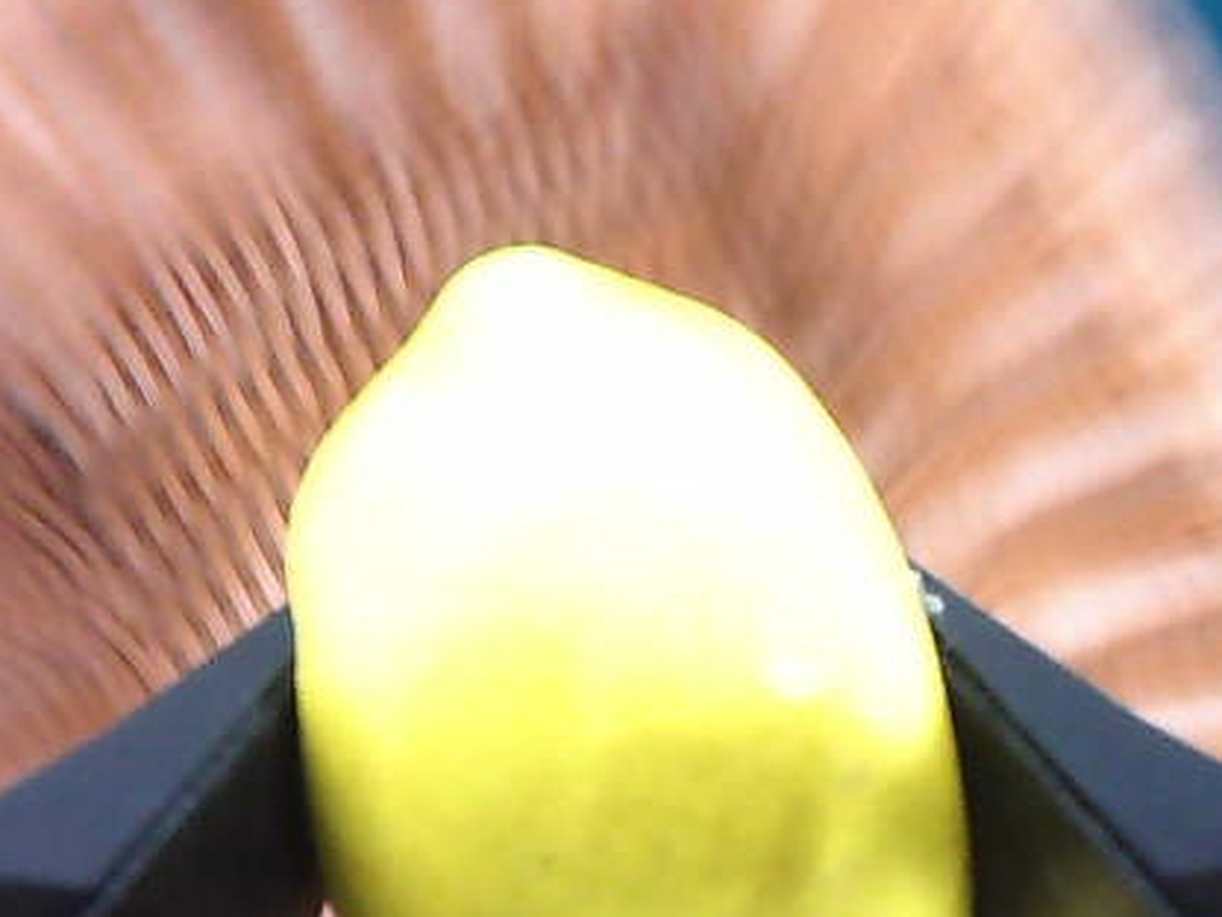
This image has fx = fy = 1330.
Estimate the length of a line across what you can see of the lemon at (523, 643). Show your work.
Physical size ≈ 4.8 cm
Opposite edges: (298, 643), (929, 643)
Apparent size = 929 - 298 = 631 px
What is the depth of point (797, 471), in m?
0.10
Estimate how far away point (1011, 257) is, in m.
0.20
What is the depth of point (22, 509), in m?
0.22
